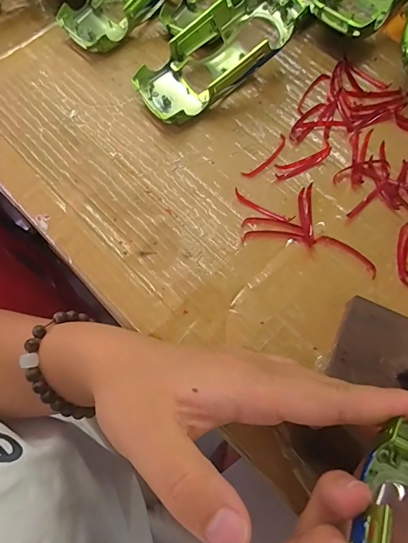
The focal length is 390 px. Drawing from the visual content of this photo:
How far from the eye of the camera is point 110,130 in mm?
296

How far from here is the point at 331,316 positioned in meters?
0.246

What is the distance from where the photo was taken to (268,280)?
254mm

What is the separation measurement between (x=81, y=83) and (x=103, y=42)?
3.7 centimetres

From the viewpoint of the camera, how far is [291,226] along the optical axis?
0.861 ft

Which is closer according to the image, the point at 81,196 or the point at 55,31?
the point at 81,196

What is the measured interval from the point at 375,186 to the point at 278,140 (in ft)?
0.251

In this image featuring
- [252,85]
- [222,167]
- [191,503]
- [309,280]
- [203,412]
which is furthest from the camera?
[252,85]

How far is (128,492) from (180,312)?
0.574 ft

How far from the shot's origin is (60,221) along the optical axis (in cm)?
27.1

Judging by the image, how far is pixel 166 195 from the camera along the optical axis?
27.5cm

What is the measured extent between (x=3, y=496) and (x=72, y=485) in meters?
0.057

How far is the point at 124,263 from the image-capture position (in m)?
0.259

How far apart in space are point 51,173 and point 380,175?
23.6 centimetres

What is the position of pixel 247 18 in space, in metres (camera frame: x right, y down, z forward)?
(0.034, -0.196, 0.303)

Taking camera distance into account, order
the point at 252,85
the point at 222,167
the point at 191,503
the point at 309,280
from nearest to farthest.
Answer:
the point at 191,503 < the point at 309,280 < the point at 222,167 < the point at 252,85

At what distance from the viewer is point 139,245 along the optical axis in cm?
26.4

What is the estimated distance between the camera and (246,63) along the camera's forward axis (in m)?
0.279

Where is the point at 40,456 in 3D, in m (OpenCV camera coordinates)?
(-0.088, 0.100, 0.211)

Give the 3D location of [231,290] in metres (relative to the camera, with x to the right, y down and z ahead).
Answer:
(0.017, 0.013, 0.251)

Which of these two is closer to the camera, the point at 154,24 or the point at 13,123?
the point at 13,123

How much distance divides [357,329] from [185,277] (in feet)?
0.362

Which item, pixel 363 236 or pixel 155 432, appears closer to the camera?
pixel 155 432
